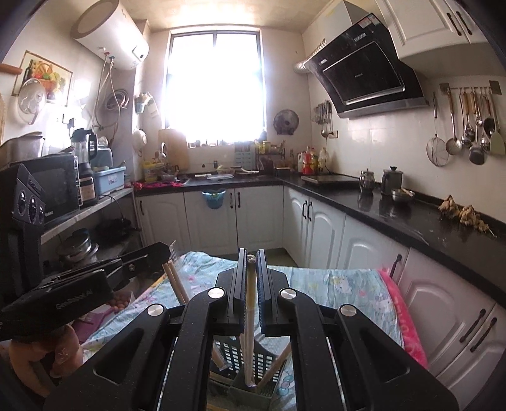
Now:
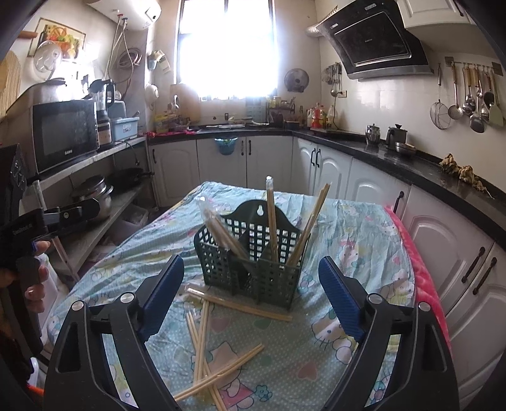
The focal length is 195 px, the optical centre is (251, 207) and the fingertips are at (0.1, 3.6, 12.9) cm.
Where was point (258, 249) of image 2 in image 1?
[236, 361]
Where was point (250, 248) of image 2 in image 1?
[227, 359]
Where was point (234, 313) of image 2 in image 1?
out of view
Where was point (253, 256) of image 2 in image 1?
[231, 364]
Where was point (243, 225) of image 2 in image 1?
[217, 343]
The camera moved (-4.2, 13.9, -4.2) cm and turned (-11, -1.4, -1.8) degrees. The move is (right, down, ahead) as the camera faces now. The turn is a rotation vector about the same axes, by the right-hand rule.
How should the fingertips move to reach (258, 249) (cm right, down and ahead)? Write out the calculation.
Same point in image 1: (236, 361)
Lens distortion: too large to triangulate
Estimated depth ≈ 35.7 cm
Right of the camera ≈ 1.4 cm
Down from the camera ≈ 7.8 cm
Offset = (right, down, depth) − fingertips = (1.4, 7.8, 35.7) − (0.1, 3.6, 12.9) = (1.3, 4.2, 22.8) cm
Is that point where the fingertips would close? no
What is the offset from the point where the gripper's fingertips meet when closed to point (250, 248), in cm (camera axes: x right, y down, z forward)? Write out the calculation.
Same point in image 1: (227, 359)
Lens distortion: too large to triangulate
Estimated depth ≈ 36.2 cm
Right of the camera = (x − centre x) × depth / focal length = (250 − 251) × 36.2 / 195 = -0.2 cm
Down from the camera = (y − centre y) × depth / focal length = (248 − 207) × 36.2 / 195 = 7.6 cm
Offset = (right, down, depth) − fingertips = (-0.2, 7.6, 36.2) − (0.1, 3.6, 12.9) = (-0.3, 4.0, 23.3) cm
Is that point where the fingertips would close? no
